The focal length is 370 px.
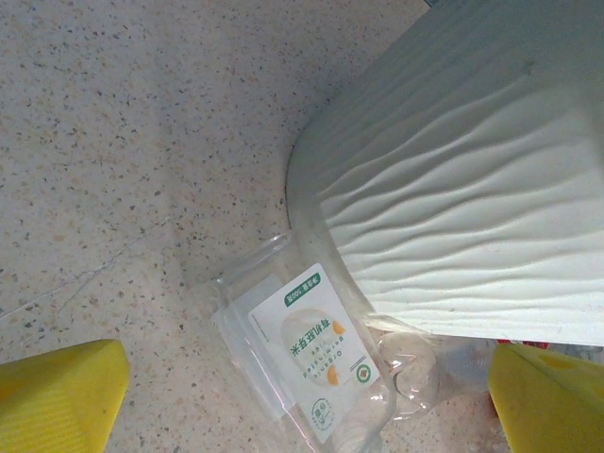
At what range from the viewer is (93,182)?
0.720 ft

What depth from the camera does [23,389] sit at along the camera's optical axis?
0.218 ft

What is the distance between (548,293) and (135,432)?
22.2 centimetres

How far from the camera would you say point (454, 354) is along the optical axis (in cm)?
36.5

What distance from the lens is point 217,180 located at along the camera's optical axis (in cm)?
26.7

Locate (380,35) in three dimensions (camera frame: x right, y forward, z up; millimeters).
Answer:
(93, 432, 226)

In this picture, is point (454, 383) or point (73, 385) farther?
point (454, 383)

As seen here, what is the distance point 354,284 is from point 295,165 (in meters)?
0.10

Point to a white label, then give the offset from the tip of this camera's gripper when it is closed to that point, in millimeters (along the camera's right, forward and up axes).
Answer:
[315,348], offset (7, 126, -39)

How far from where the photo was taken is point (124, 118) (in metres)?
0.24

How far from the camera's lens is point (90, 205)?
21.6cm

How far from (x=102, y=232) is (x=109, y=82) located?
0.10 metres

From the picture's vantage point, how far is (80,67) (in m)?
0.23

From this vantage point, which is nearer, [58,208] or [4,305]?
[4,305]

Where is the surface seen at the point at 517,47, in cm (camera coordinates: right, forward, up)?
(8.3, 13.9, 6.8)

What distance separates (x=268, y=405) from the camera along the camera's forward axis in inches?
9.75

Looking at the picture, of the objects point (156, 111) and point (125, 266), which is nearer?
point (125, 266)

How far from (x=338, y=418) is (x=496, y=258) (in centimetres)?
12.9
